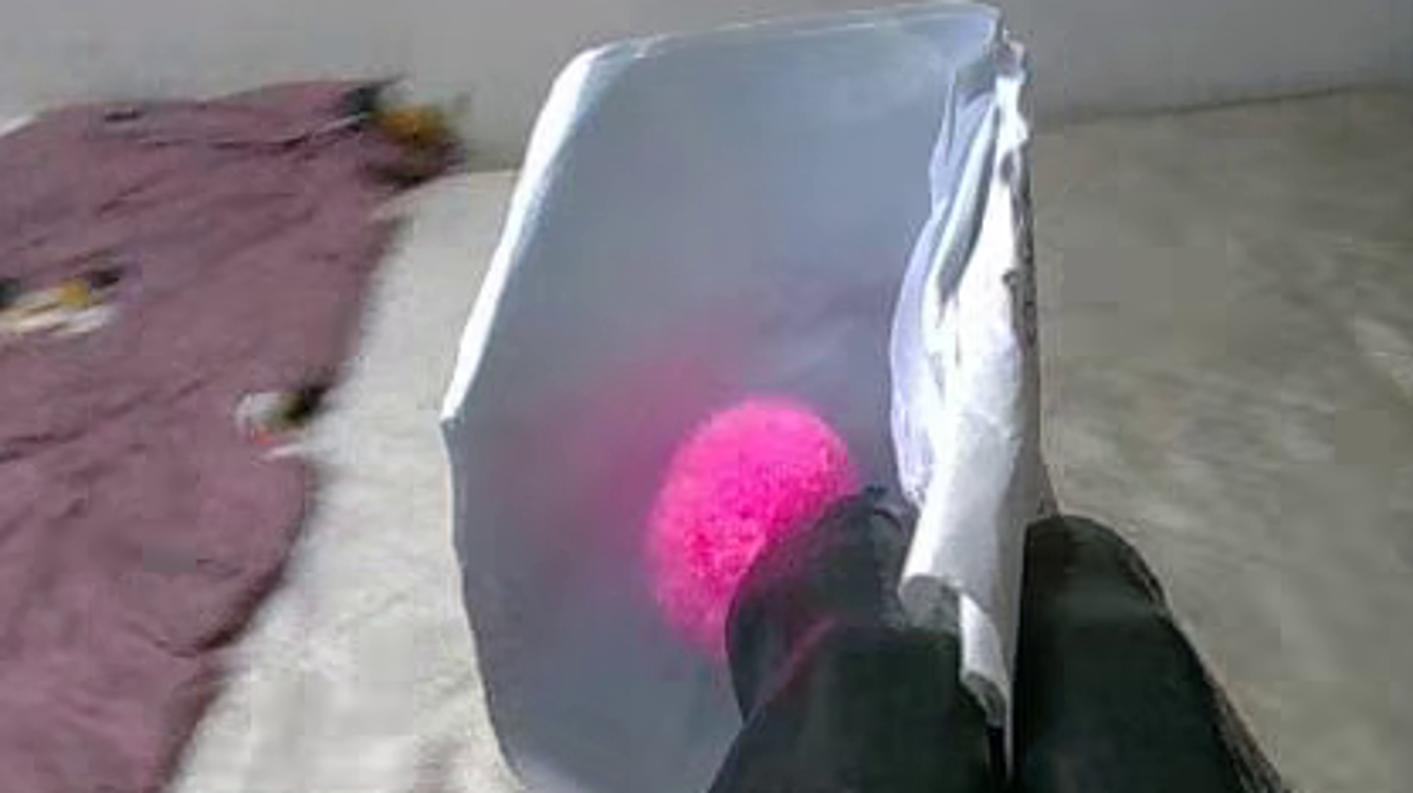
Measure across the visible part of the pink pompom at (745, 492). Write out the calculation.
Actual size ≈ 2.1 cm
Edges: (658, 599), (813, 410)
Size in pixels = sqrt((813 - 658)^2 + (599 - 410)^2) = 244 px
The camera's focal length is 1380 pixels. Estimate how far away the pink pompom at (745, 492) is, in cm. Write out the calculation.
Distance = focal length * actual size / size in pixels = 1380 * 2.1 / 244 = 11.9 cm
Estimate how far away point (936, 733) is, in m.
0.064
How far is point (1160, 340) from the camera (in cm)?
102.3
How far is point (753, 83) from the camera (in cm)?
11.9
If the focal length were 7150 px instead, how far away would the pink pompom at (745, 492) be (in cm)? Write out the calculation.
Distance = focal length * actual size / size in pixels = 7150 * 2.1 / 244 = 61.5 cm
